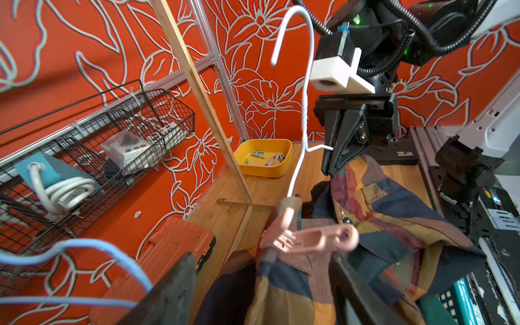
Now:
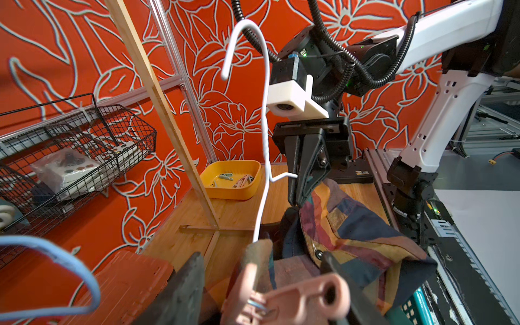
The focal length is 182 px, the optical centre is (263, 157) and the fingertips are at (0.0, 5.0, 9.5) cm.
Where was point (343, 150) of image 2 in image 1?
[385, 127]
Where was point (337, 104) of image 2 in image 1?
[388, 77]
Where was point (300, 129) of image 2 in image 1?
[342, 103]
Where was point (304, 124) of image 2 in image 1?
[347, 98]
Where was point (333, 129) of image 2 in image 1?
[377, 105]
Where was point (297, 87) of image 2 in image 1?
[342, 63]
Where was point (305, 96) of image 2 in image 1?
[349, 72]
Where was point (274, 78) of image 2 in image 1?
[319, 53]
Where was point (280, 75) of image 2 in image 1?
[325, 50]
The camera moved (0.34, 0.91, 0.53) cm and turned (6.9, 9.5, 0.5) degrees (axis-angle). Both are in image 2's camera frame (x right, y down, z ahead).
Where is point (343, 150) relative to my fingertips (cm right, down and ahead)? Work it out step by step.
Same point in image 1: (385, 127)
Lens distortion: small
With the camera's turn undone = (385, 127) rotated by (-6.9, -9.5, -0.5) degrees = (344, 150)
Shift in x = 344 - 343 = 1 px, too small to triangulate
Depth by eye ≈ 23.2 cm
Right of the camera = (x - centre x) · depth / focal length = (343 - 263) · 23.2 / 182 = 10.2 cm
Down from the camera = (y - centre y) · depth / focal length = (150 - 157) · 23.2 / 182 = -0.9 cm
Offset = (right, down, depth) - fingertips = (10.2, -0.9, 23.2) - (0.0, 5.0, 9.5) = (10.2, -5.9, 13.7) cm
Would closing now pinch that exact spot? no
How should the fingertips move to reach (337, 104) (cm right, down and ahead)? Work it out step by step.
Same point in image 1: (388, 77)
Lens distortion: small
With the camera's turn undone = (388, 77) rotated by (-6.9, -9.5, -0.5) degrees = (343, 107)
Shift in x = 343 - 337 = 6 px, too small to triangulate
Depth by eye ≈ 27.3 cm
Right of the camera ≈ 11.1 cm
Down from the camera ≈ -7.3 cm
Offset = (right, down, depth) - fingertips = (11.1, -7.3, 27.3) - (0.0, 5.0, 9.5) = (11.1, -12.3, 17.8) cm
Would closing now pinch that exact spot? no
